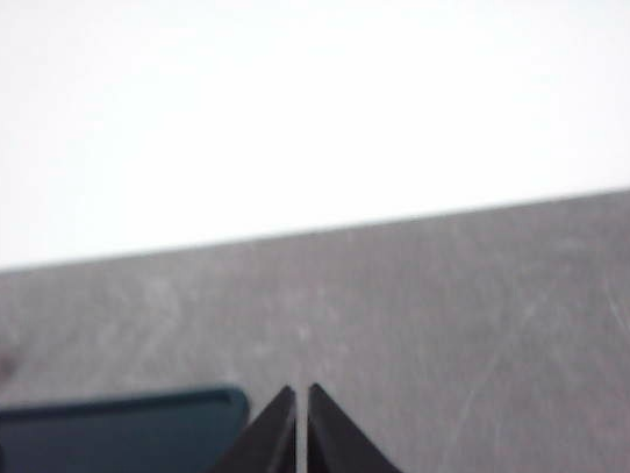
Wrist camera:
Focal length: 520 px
Per the wrist feed, pointing the jaws at the dark tray near (92, 466) needs a move down.
Measured sideways from the fingers, the position of the dark tray near (92, 466) is 15.0 cm to the left.
